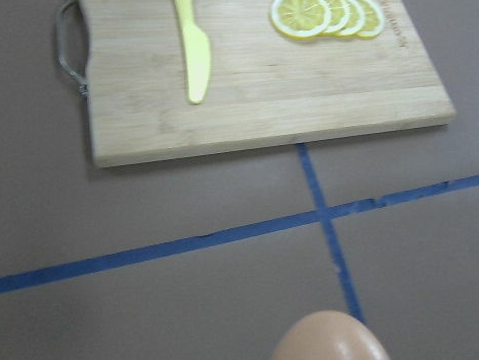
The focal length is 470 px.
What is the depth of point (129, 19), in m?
0.400
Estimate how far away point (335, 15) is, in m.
0.469
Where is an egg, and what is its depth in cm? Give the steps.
Location: (328, 347)
Edges: (276, 346), (382, 346)
Apparent size = 382 - 276 = 106 px
Real size ≈ 3.7 cm
Depth = focal length * real size / apparent size = 470 * 3.7 / 106 = 16.4 cm
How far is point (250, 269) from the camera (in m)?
0.342
